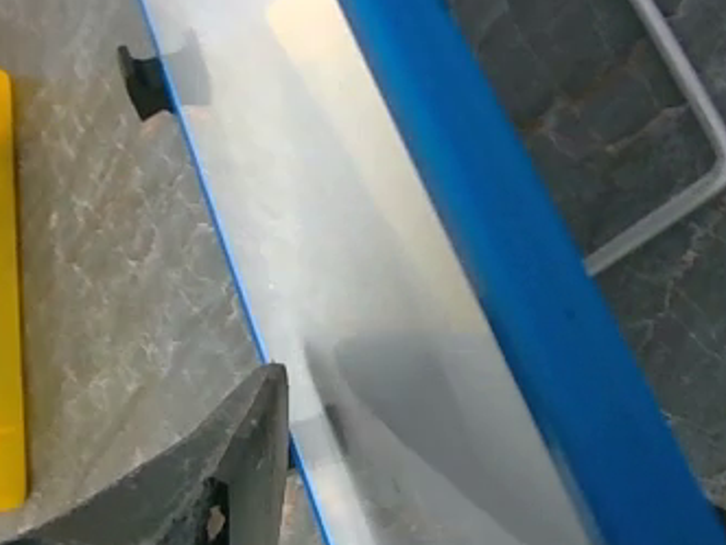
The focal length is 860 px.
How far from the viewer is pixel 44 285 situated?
41.5 centimetres

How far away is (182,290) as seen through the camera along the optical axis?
0.336 meters

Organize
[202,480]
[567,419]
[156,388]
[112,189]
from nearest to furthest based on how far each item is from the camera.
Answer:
[567,419]
[202,480]
[156,388]
[112,189]

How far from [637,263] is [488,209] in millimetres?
147

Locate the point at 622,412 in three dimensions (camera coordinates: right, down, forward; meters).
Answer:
(0.020, 0.011, 0.064)

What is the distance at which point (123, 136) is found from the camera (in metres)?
0.373

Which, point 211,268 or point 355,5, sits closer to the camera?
point 355,5

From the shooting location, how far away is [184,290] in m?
0.335

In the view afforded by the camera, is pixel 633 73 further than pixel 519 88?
No

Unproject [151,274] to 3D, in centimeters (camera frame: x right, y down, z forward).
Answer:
(-8.5, 0.1, 35.1)

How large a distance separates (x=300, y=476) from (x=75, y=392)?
1.049 ft

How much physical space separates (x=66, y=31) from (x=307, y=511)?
38.1 centimetres

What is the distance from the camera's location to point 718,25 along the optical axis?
0.195 m

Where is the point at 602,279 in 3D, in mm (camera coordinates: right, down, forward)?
(60, 2, 212)

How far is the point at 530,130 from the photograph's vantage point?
0.750ft

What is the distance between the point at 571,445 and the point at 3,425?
15.45 inches

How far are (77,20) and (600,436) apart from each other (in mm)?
397

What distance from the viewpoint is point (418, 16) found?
0.078m

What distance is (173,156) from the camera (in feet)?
1.135

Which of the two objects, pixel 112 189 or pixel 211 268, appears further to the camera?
pixel 112 189

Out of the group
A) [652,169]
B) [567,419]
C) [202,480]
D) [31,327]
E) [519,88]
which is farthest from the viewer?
[31,327]

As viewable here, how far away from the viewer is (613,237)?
8.28 inches

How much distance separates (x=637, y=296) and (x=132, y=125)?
241 mm
